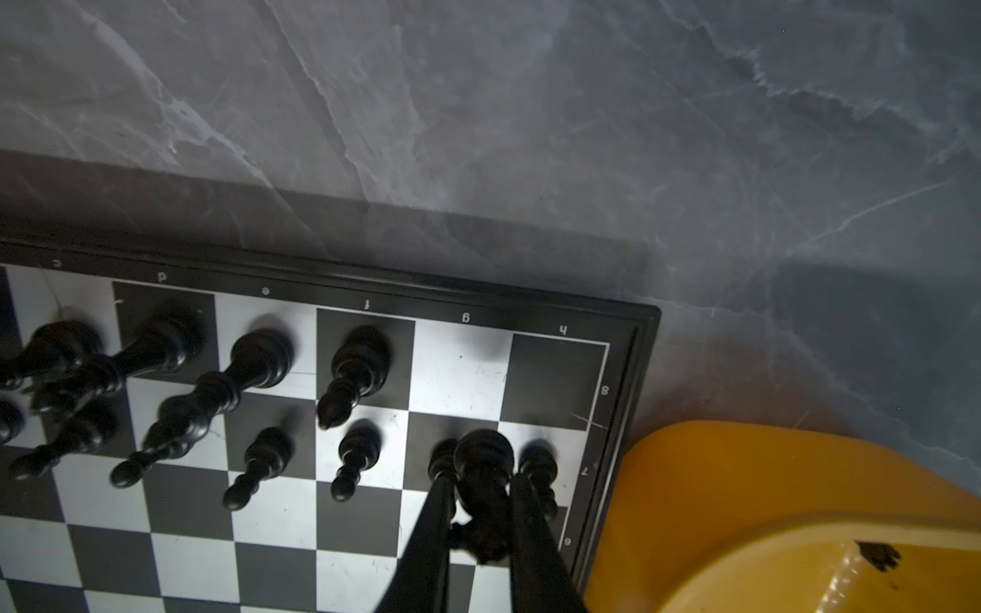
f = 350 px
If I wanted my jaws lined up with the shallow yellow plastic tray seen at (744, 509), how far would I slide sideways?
Right 81 mm
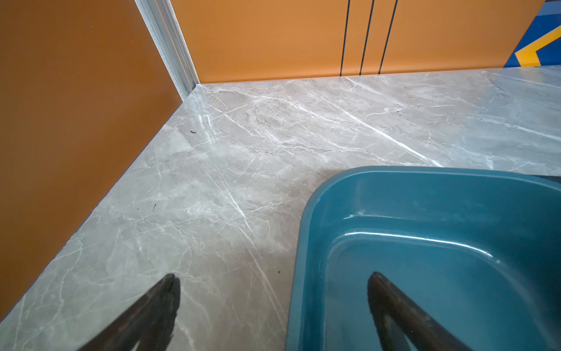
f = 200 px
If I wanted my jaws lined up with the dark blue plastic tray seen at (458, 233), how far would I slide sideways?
Right 141 mm
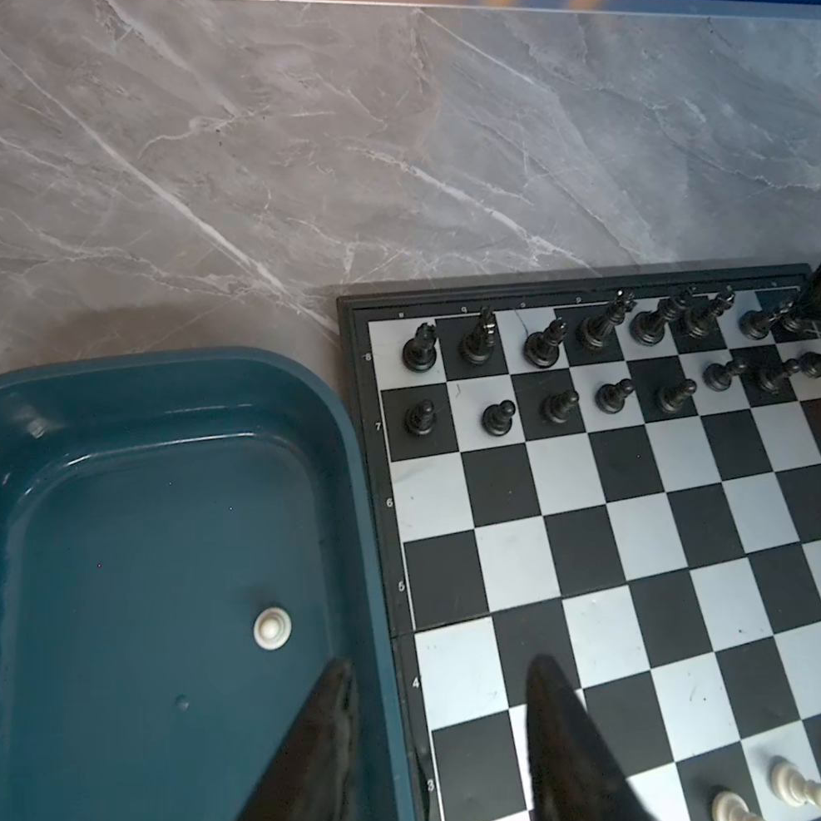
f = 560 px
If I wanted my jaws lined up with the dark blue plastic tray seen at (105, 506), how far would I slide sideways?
Left 151 mm
